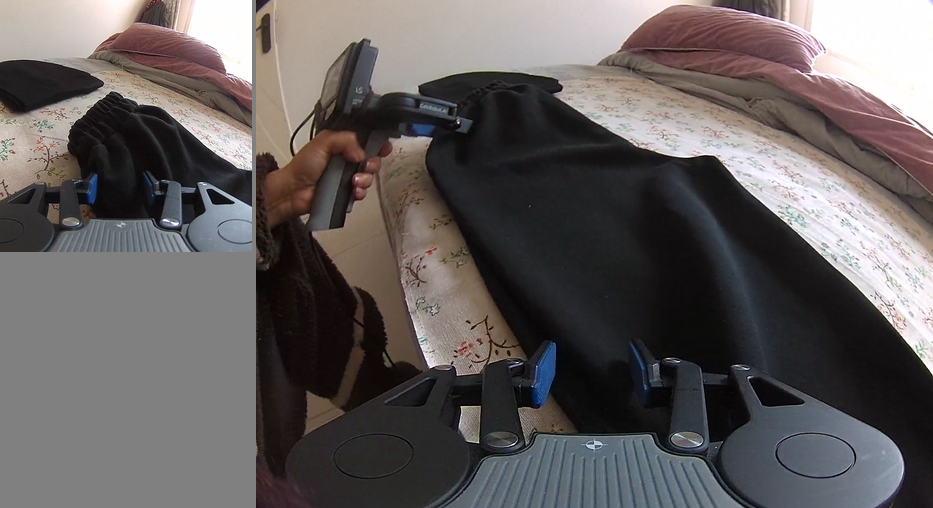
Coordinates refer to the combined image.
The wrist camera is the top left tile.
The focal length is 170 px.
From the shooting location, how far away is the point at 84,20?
55.72 inches

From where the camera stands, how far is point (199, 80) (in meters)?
0.739

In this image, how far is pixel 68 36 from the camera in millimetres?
1353

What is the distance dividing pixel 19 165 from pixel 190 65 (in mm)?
831

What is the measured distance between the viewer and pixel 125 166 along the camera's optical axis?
15.6cm

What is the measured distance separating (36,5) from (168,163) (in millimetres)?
1415

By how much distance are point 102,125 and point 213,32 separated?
276.1 centimetres

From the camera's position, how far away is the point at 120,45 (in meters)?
0.909

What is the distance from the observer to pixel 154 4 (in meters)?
2.018

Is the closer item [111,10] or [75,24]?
[75,24]

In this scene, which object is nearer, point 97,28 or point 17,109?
point 17,109

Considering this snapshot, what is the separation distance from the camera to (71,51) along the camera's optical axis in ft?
4.889

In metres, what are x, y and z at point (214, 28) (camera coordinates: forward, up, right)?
(2.039, 1.526, 1.381)

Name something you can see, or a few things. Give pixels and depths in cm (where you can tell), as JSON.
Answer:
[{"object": "curtained window", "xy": [239, 20]}, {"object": "folded black garment", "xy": [40, 86], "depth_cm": 33.8}, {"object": "elastic waistband", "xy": [103, 115], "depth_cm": 20.6}]

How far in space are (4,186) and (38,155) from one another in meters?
0.070

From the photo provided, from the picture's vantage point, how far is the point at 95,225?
0.058 m

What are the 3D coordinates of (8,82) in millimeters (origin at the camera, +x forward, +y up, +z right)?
(301, 101, -261)

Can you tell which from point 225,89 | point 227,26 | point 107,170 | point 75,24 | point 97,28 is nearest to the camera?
point 107,170
